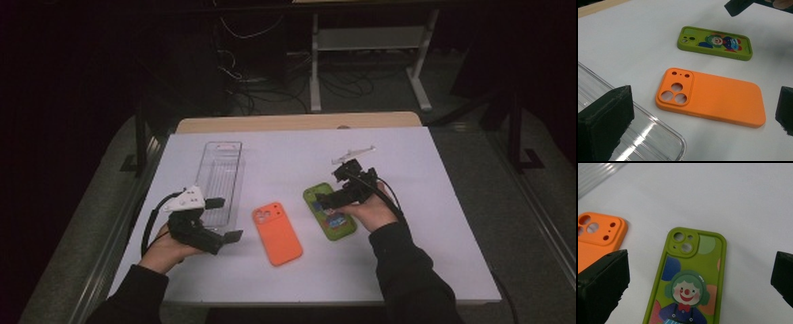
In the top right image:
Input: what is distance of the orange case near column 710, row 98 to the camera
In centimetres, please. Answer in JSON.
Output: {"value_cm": 21.0}
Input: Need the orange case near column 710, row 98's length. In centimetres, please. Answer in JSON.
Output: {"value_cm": 15.3}
